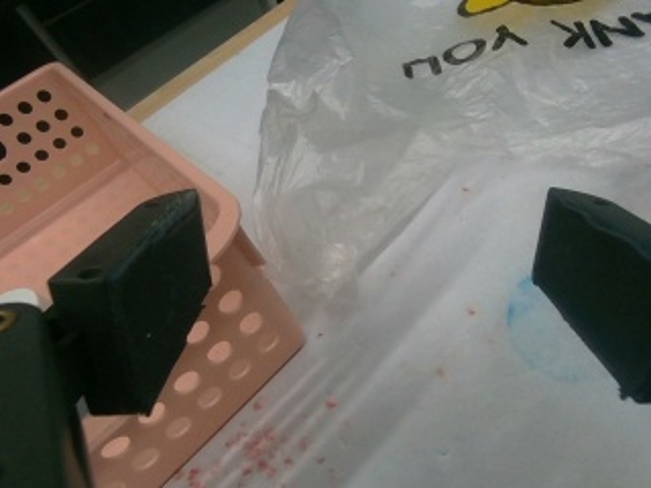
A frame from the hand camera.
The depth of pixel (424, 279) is 200 millimetres.
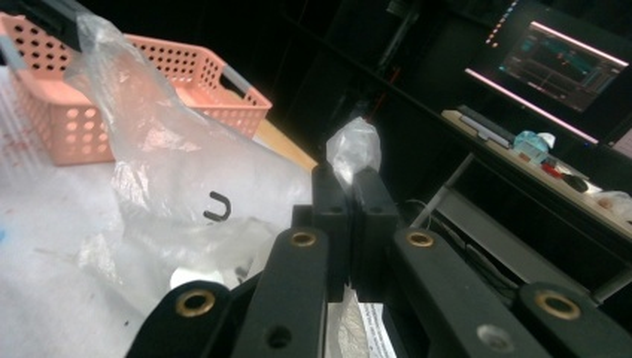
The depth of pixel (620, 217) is 1013 millimetres.
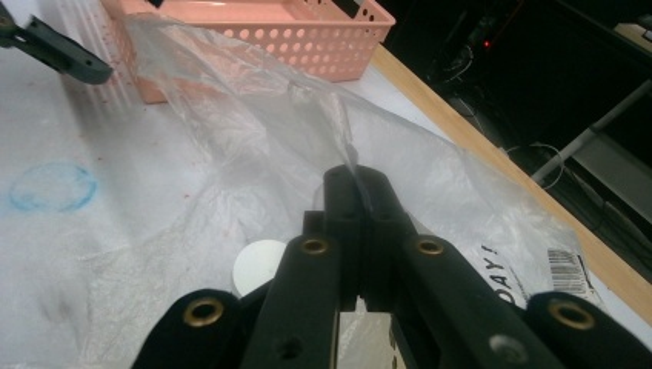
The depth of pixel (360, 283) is 84 millimetres.
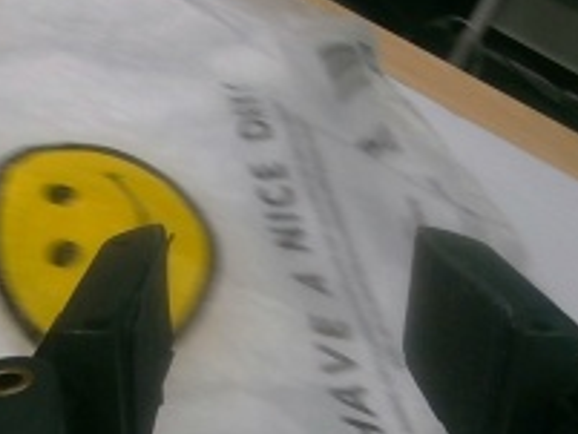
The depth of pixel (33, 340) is 217 millimetres.
